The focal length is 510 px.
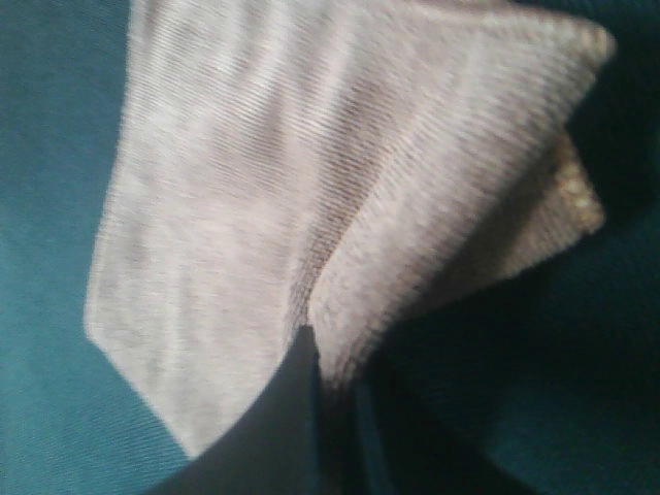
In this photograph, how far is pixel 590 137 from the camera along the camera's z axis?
105 millimetres

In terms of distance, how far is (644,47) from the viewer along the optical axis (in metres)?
0.098

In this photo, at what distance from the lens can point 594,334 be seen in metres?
0.108

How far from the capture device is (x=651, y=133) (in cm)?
9.9

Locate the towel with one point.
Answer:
(309, 176)

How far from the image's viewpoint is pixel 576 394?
0.111 metres

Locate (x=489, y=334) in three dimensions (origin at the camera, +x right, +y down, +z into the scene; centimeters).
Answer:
(3.6, 2.4, 11.9)

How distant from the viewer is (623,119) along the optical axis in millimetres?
101

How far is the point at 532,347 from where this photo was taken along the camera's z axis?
0.115 m

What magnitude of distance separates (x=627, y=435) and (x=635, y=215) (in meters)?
0.045

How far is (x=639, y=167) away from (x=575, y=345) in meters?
0.039

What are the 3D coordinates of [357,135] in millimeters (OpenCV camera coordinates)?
(7, -24, 132)

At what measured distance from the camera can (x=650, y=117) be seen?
99 mm

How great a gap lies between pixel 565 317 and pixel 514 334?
0.012 m
